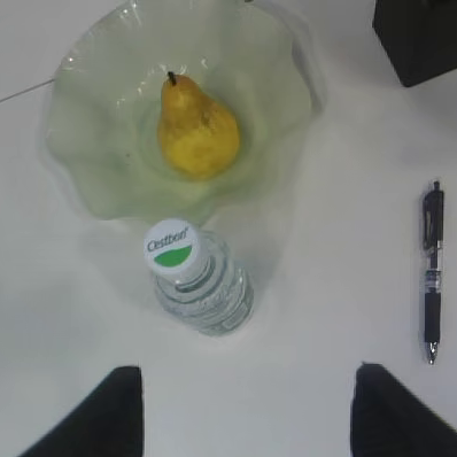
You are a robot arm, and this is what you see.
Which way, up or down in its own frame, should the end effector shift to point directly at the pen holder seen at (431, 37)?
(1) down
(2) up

(2)

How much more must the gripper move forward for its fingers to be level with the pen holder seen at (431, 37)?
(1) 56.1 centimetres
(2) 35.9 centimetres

(2)

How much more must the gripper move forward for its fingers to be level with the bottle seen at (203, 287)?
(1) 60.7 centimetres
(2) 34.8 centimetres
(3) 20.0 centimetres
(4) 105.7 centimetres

(3)

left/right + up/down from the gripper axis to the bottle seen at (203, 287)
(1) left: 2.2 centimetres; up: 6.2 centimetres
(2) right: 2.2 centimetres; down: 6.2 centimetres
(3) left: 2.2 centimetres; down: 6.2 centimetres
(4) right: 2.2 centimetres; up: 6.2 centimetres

(3)

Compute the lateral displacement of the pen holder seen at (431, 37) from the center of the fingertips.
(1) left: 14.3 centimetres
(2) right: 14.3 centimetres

(2)

